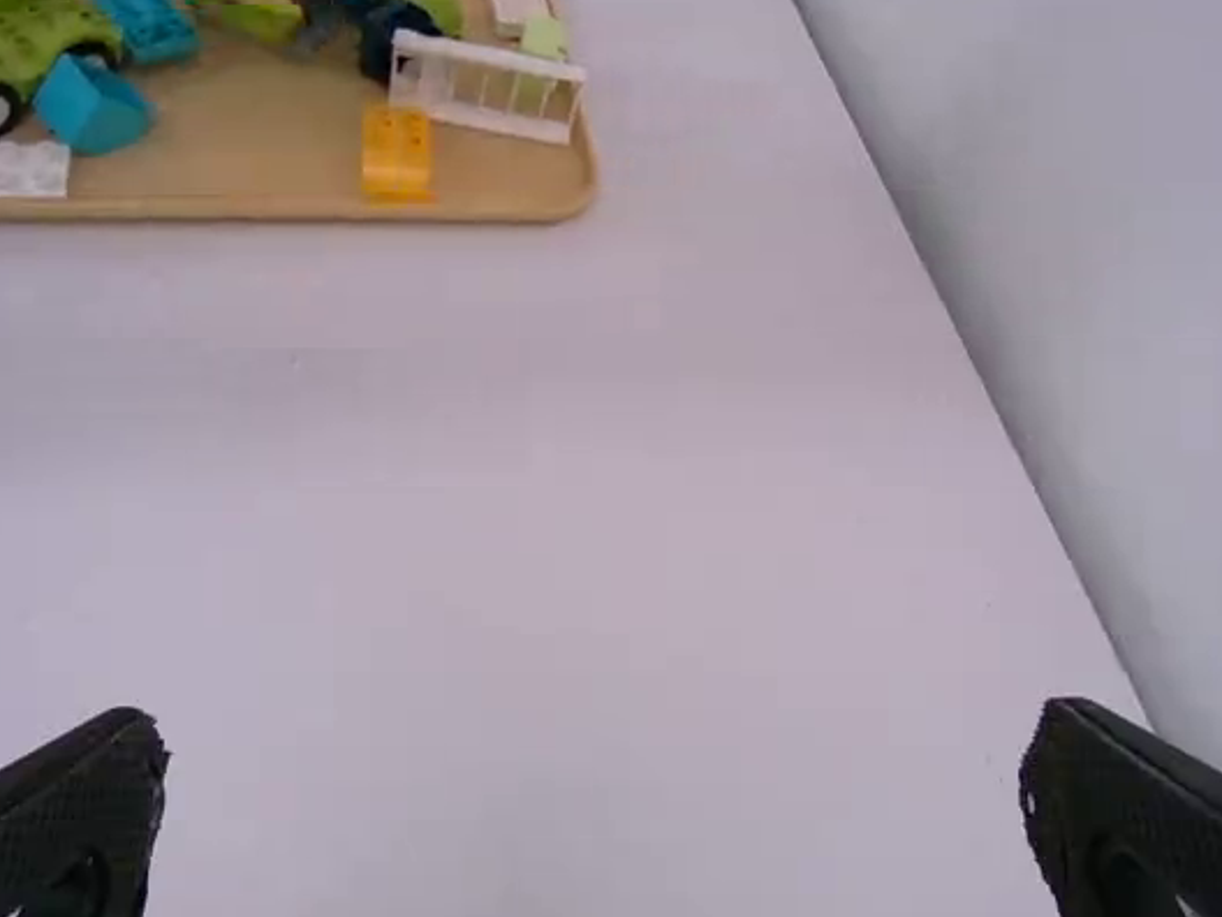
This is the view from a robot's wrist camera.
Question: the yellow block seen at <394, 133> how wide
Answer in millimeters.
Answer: Around 31mm

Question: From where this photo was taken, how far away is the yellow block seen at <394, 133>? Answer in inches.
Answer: Around 17.3in

